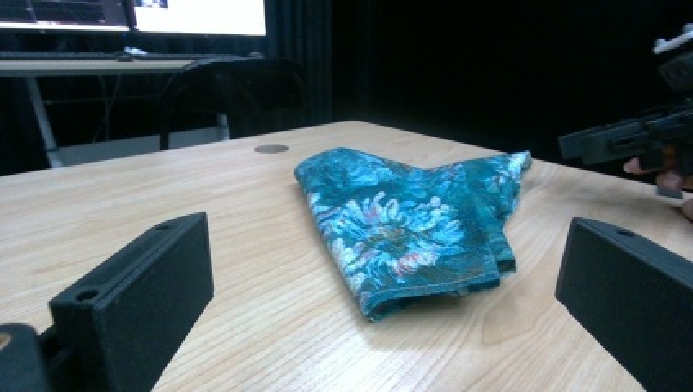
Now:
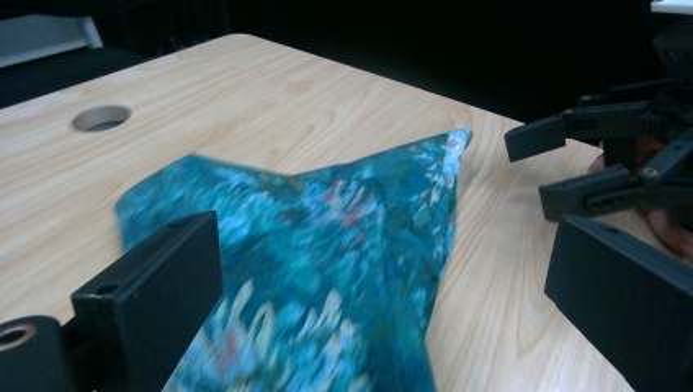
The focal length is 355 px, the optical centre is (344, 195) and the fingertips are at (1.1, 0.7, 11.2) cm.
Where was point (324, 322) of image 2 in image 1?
[430, 205]
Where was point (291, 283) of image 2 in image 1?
[409, 193]
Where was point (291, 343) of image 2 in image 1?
[410, 212]
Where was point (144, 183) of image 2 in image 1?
[315, 156]
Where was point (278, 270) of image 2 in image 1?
[400, 188]
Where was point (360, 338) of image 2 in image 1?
[453, 209]
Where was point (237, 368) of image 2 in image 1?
[378, 220]
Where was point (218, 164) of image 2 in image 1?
[358, 151]
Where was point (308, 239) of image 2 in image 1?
[418, 178]
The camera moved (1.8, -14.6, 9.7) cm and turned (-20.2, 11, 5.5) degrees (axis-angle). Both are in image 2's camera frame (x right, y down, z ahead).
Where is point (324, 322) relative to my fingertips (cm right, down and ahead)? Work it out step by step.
Same point in image 1: (430, 205)
Lens distortion: small
With the camera's turn undone = (430, 205) rotated by (20.2, -11, -5.5) degrees = (357, 72)
Parallax in y = 72 - 322 = -250 px
Pixels from centre = 72 - 195 = -123 px
Depth = (focal length * move down - pixels from centre * move ahead) / parallax = (355 * (-14.6) - (-123) * 9.7) / (-250) = (-5183 - (-1193.1)) / (-250) = -3989.9 / (-250) = 16.0 cm
Right of the camera = (x - centre x) * depth / focal length = (324 - 344) * 16.0 / 355 = -0.9 cm
Down from the camera = (y - centre y) * depth / focal length = (322 - 195) * 16.0 / 355 = 5.7 cm
From the fingertips = (right, down, depth) - fingertips = (-0.9, 5.7, 16.0) - (1.1, 0.7, 11.2) = (-2.0, 5.0, 4.8) cm
Would closing now pinch that exact spot? no
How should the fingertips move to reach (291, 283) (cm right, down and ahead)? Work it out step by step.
Same point in image 1: (409, 193)
Lens distortion: small
With the camera's turn undone = (409, 193) rotated by (20.2, -11, -5.5) degrees = (335, 60)
Parallax in y = 60 - 283 = -223 px
Pixels from centre = 60 - 195 = -135 px
Depth = (focal length * move down - pixels from centre * move ahead) / parallax = (355 * (-14.6) - (-135) * 9.7) / (-223) = (-5183 - (-1309.5)) / (-223) = -3873.5 / (-223) = 17.4 cm
Right of the camera = (x - centre x) * depth / focal length = (291 - 344) * 17.4 / 355 = -2.6 cm
Down from the camera = (y - centre y) * depth / focal length = (283 - 195) * 17.4 / 355 = 4.3 cm
From the fingertips = (right, down, depth) - fingertips = (-2.6, 4.3, 17.4) - (1.1, 0.7, 11.2) = (-3.7, 3.6, 6.2) cm
Would closing now pinch that exact spot? no
